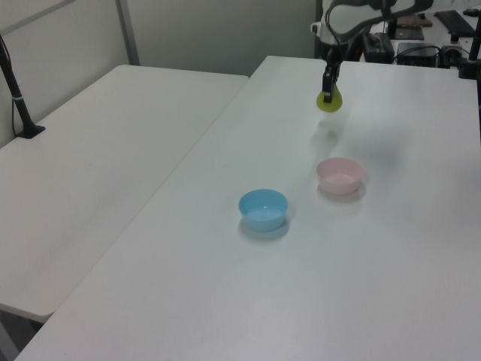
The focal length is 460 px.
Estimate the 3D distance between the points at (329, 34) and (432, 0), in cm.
31.4
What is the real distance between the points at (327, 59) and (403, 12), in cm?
30.6
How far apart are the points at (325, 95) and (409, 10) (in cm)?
39.0
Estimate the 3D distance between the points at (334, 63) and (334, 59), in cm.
1.1
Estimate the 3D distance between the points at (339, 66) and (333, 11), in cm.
25.4
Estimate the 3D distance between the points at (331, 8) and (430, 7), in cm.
22.9
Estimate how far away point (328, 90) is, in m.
1.326
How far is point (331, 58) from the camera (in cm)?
128.6
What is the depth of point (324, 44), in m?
1.290
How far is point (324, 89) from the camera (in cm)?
132.6
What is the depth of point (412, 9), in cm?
99.8
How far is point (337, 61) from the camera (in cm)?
128.9
